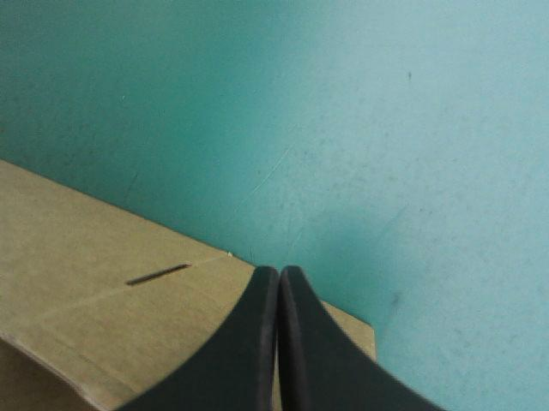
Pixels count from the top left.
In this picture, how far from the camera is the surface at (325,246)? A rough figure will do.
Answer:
28 centimetres.
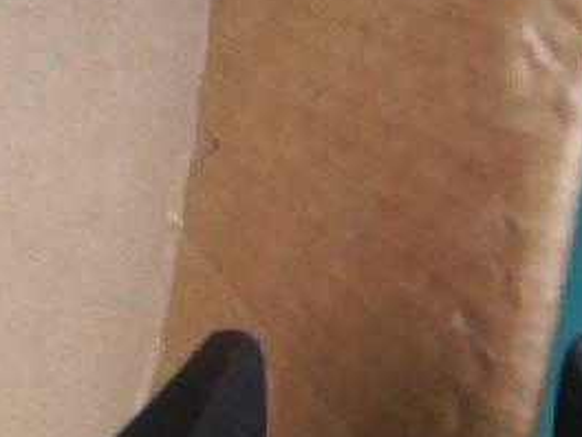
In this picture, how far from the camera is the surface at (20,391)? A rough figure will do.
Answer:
24 centimetres.
